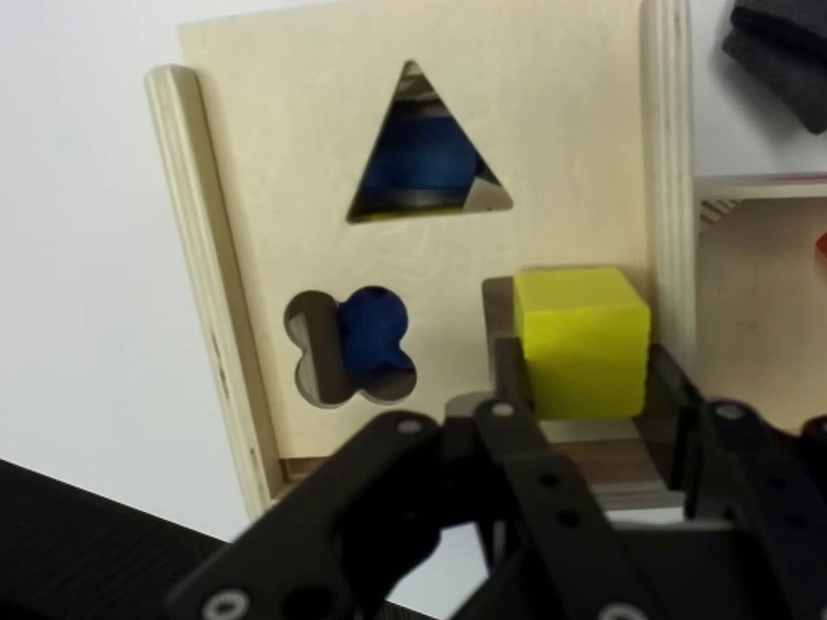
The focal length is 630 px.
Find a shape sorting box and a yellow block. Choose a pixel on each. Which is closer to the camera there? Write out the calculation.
Shape sorting box: pixel (439, 253), depth ≈ 18.4 cm
Yellow block: pixel (585, 361), depth ≈ 15.7 cm
Comparison: 15.7 < 18.4
Closer: yellow block
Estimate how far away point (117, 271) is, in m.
0.343
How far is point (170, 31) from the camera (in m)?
0.305
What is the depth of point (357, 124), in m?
0.175
